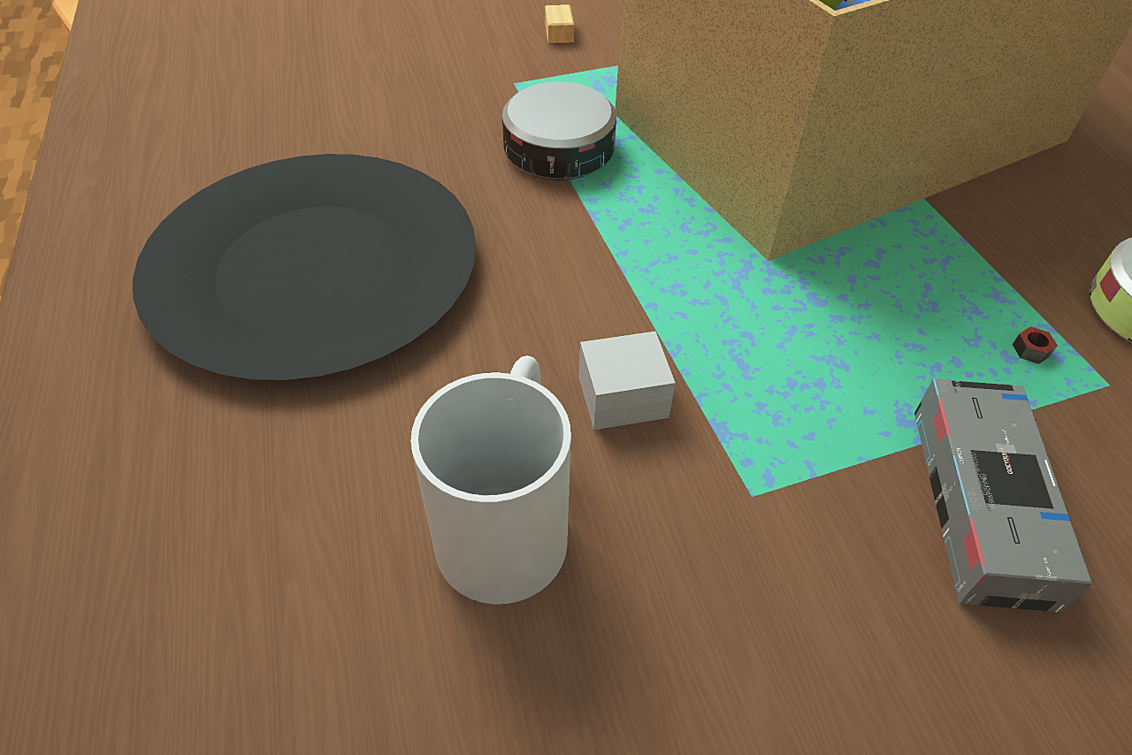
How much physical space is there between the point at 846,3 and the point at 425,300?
0.37 meters

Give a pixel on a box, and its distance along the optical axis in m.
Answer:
(998,499), 0.405 m

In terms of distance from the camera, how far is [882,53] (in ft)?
1.55

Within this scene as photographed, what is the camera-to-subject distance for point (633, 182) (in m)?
0.61

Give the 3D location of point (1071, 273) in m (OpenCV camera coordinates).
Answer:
(0.341, -0.070, 0.558)

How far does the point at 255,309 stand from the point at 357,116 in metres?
0.22

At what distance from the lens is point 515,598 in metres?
0.40

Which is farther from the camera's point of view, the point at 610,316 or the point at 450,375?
the point at 610,316

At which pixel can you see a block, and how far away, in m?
[559, 24], 0.730 m

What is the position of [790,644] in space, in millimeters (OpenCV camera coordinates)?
(105, 126, 389)

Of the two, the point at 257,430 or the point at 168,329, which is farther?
the point at 168,329

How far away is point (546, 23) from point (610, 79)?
0.295 feet

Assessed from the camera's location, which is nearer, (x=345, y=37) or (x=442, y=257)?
(x=442, y=257)

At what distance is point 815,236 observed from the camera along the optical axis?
1.871 feet

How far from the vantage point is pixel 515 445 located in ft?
1.34

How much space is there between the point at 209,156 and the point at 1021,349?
582 mm

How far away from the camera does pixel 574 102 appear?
0.62 meters

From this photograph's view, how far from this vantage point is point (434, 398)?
361 millimetres

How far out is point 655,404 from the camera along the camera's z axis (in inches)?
18.18
